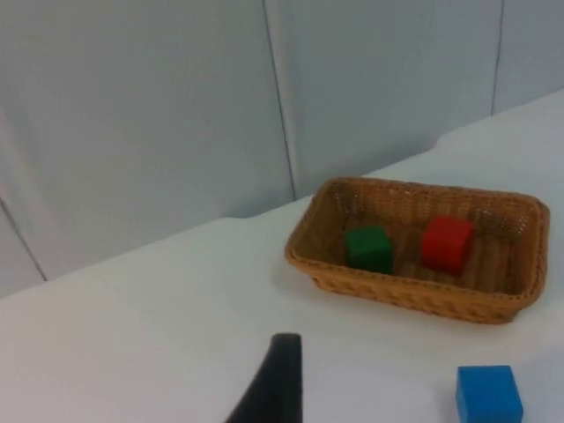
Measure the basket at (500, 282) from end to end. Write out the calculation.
Physical size ≈ 29.3 cm
Opposite edges: (290, 236), (545, 263)
Size in pixels = sqrt((545 - 290)^2 + (263 - 236)^2) = 256 px
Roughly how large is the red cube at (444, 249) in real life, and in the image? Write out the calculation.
Physical size ≈ 6.8 cm
Opposite edges: (439, 271), (453, 218)
Size in pixels = sqrt((453 - 439)^2 + (271 - 218)^2) = 55 px
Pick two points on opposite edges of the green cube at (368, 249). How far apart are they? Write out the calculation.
Physical size ≈ 5.5 cm
Opposite edges: (346, 249), (392, 249)
Size in pixels = 392 - 346 = 46 px
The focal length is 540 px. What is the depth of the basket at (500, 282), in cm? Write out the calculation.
Depth = focal length * physical size / size in pixels = 540 * 29.3 / 256 = 61.8 cm
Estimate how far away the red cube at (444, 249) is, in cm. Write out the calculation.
Depth = focal length * physical size / size in pixels = 540 * 6.8 / 55 = 66.8 cm
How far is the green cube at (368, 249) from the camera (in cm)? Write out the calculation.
Depth = focal length * physical size / size in pixels = 540 * 5.5 / 46 = 64.6 cm
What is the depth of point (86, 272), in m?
0.785
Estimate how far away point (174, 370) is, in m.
0.627
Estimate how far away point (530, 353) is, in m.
0.584
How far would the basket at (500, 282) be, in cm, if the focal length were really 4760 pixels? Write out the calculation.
Depth = focal length * physical size / size in pixels = 4760 * 29.3 / 256 = 544.8 cm
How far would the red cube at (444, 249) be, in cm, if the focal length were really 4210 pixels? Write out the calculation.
Depth = focal length * physical size / size in pixels = 4210 * 6.8 / 55 = 520.5 cm
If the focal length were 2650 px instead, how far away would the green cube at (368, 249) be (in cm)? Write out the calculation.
Depth = focal length * physical size / size in pixels = 2650 * 5.5 / 46 = 316.8 cm
